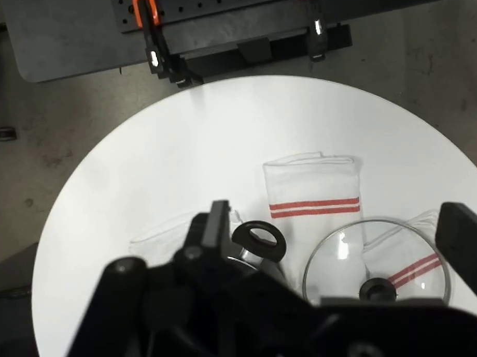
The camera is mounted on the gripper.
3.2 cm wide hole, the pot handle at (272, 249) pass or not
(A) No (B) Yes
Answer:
A
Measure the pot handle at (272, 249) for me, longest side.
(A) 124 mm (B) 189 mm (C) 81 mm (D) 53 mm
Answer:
C
